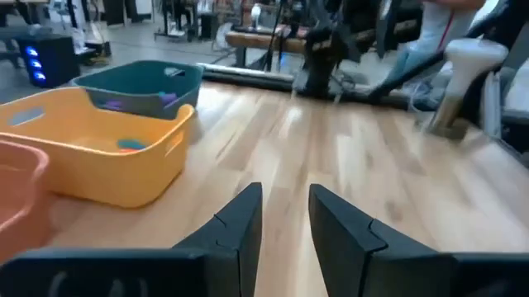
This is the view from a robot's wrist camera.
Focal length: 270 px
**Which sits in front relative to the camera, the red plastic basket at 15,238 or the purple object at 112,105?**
the red plastic basket

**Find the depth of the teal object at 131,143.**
38.6 centimeters

